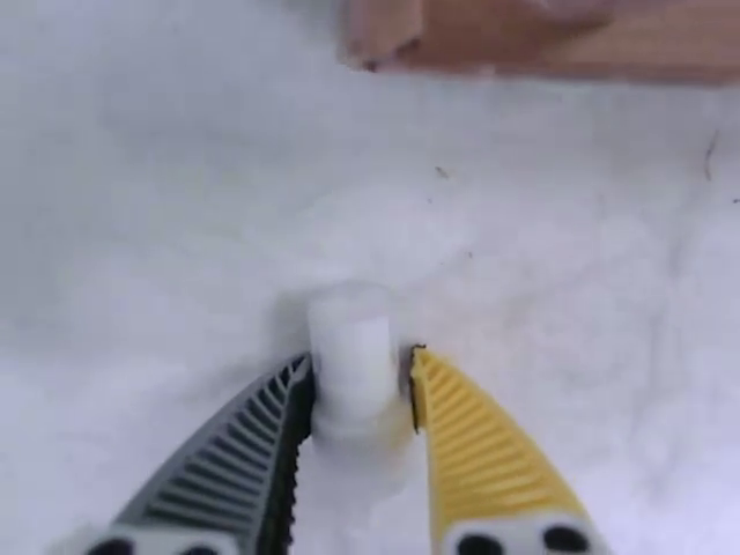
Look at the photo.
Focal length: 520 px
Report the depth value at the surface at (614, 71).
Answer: Roughly 11.4 centimetres.
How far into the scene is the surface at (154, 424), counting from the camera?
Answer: Close to 13.2 centimetres.
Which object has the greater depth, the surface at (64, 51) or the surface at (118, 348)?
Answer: I'd go with the surface at (118, 348).
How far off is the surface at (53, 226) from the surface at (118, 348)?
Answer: That's roughly 3.1 centimetres.
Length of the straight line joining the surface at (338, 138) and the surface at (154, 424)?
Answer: I get 8.5 centimetres.
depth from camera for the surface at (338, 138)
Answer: That's 11.4 centimetres.
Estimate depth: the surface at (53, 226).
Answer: The depth is 11.5 centimetres.
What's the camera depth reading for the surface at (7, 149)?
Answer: It's 11.0 centimetres away.
